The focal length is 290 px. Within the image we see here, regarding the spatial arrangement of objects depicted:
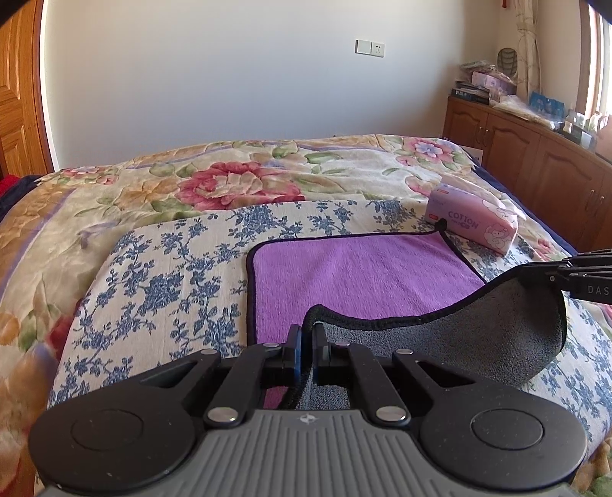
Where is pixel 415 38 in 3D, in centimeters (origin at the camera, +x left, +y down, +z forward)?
(-64.0, -136.7, 121.8)

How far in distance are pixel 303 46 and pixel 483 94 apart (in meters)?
1.067

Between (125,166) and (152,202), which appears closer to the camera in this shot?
(152,202)

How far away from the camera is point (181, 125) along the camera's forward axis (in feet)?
4.357

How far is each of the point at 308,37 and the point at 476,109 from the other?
1035mm

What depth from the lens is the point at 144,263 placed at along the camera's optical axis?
0.331 m

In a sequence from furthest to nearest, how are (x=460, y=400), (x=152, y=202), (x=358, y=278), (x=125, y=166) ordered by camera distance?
1. (x=125, y=166)
2. (x=152, y=202)
3. (x=358, y=278)
4. (x=460, y=400)

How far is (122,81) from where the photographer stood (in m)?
1.061

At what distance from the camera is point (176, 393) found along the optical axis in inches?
2.55

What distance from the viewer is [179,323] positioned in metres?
0.258

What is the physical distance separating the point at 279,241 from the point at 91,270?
29.8 cm

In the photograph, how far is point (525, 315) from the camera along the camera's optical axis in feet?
0.634

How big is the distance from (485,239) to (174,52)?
1.610 m

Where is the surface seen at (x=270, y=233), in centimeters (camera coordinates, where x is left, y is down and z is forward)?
(5.5, -4.4, 40.0)

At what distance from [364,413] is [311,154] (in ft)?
2.497

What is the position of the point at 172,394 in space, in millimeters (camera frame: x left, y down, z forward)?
(37, 35, 64)

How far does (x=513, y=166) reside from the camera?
44.24 inches

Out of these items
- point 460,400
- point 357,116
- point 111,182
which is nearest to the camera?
point 460,400

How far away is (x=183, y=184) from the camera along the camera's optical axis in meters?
0.584

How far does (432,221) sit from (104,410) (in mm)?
480

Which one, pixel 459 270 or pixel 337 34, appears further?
pixel 337 34

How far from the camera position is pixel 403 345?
197 mm
